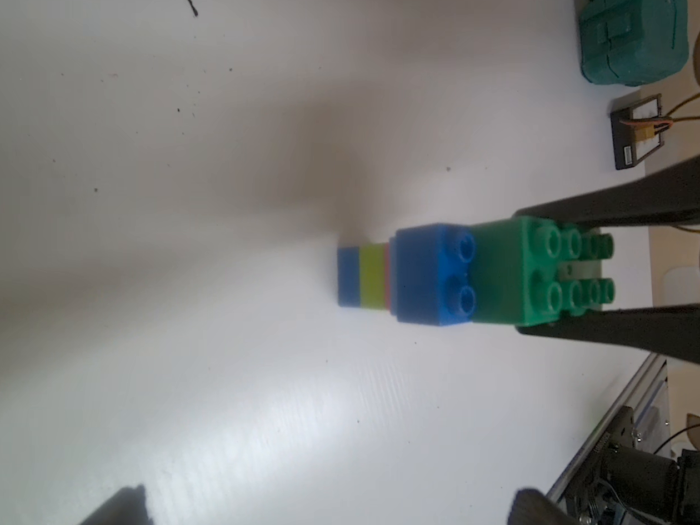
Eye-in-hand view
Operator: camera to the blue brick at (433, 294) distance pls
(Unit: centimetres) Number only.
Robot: 14.4
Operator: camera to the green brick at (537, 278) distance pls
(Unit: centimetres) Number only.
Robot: 13.1
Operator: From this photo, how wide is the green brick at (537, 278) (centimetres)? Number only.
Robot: 3.5
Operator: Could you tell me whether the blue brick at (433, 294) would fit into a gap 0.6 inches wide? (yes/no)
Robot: no
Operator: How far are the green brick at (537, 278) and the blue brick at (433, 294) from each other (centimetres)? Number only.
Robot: 3.6
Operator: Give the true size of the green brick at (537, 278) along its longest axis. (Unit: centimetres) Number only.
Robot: 5.3
